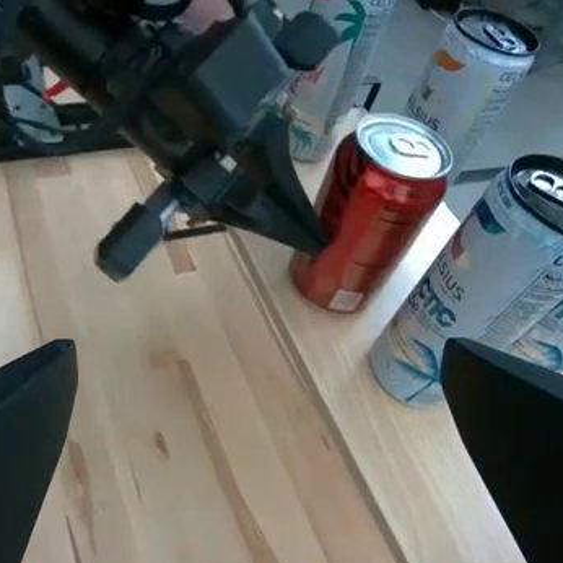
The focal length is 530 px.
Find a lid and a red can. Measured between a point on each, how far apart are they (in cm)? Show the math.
Lid: at (407, 148), depth ≈ 28.4 cm
Red can: at (381, 192), depth ≈ 27.7 cm
Difference in the image plane ≈ 3.0 cm
Depth difference = 28.4 − 27.7 = 0.7 cm
Total distance = √(difference in the image plane² + depth difference²) = √(3.0² + 0.7²) = 3.1 cm
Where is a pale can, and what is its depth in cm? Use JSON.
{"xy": [544, 230], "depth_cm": 21.1}
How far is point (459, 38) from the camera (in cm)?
31.7
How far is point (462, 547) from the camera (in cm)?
27.8
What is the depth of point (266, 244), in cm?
39.3
